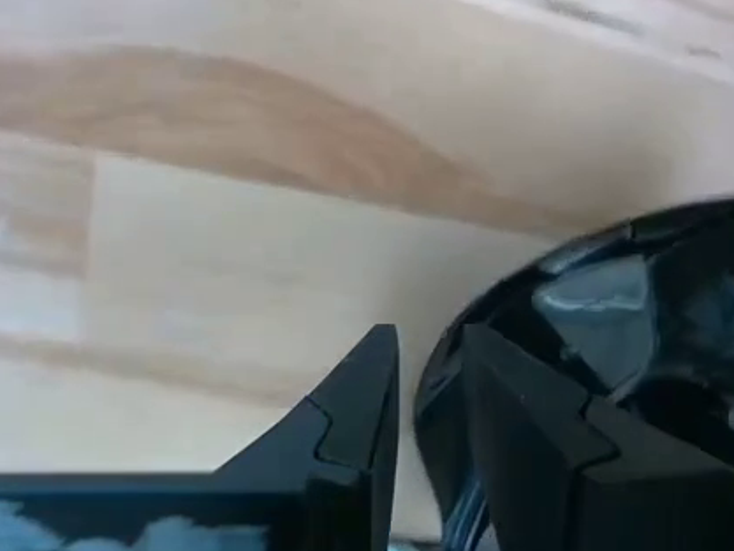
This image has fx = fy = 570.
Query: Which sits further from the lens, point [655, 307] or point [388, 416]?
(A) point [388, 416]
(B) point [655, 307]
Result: B
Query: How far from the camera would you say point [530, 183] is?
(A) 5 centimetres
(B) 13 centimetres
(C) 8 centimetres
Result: B
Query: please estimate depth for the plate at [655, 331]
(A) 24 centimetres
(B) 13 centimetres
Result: B
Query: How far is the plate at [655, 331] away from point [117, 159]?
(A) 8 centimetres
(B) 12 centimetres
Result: B
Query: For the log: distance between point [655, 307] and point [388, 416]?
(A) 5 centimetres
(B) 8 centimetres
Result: B
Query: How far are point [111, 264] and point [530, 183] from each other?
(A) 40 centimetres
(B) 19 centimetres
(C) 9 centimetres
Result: C
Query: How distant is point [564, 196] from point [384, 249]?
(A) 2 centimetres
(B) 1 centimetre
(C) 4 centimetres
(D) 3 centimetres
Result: C
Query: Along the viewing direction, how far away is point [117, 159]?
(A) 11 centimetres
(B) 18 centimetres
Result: A
